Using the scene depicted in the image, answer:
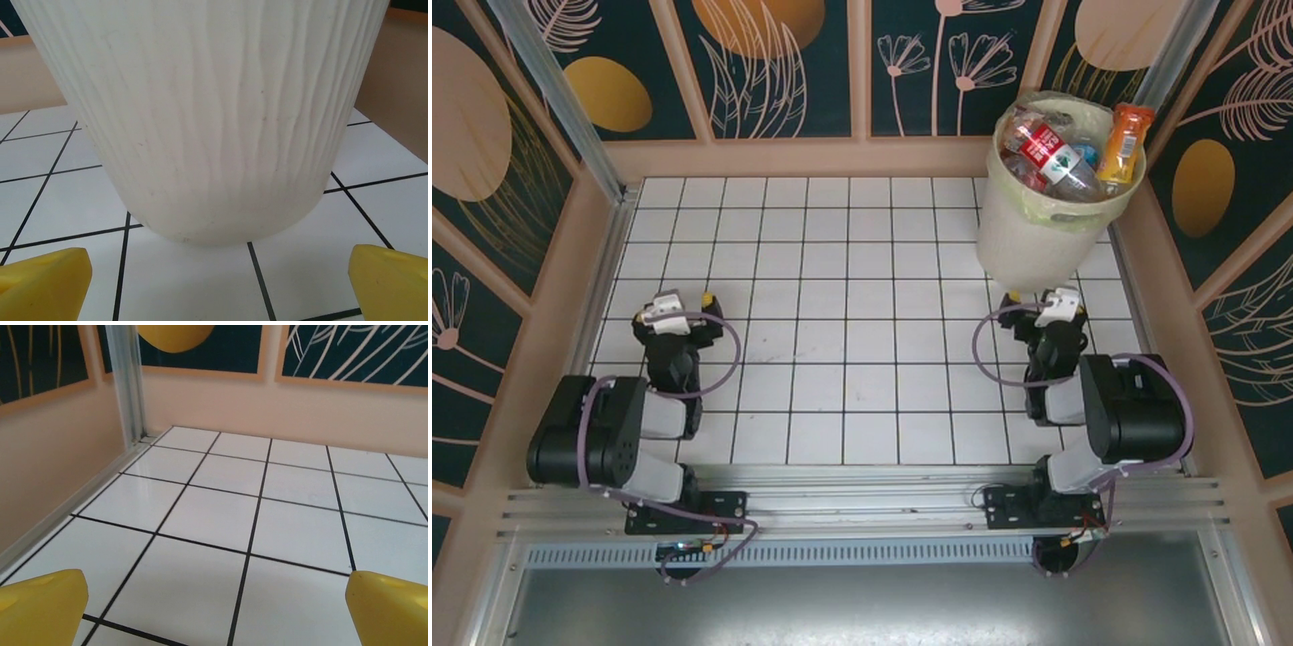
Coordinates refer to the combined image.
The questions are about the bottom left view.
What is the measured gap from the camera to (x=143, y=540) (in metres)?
0.271

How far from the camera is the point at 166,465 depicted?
1.327ft

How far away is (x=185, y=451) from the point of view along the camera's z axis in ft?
1.464

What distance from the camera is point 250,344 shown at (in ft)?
1.421

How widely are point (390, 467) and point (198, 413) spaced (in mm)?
346

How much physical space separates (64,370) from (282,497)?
34.5 centimetres

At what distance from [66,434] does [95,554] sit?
21.0 cm

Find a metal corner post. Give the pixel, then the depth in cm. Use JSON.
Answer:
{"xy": [127, 385], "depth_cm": 49.0}

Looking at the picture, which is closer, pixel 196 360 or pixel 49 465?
pixel 49 465

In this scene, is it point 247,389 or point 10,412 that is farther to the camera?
point 247,389

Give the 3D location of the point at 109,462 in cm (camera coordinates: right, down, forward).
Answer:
(-18.7, -4.3, 47.7)

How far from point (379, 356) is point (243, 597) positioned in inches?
16.18

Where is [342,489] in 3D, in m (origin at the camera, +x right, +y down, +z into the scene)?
(0.180, 0.003, 0.364)

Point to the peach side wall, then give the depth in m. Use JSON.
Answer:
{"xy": [40, 472], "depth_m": 0.336}

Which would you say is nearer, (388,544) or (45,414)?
(388,544)

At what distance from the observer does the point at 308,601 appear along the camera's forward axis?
0.717ft

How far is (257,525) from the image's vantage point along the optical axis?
29.6cm

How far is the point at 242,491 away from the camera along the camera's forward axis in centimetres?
35.1

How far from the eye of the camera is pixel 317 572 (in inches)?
9.58
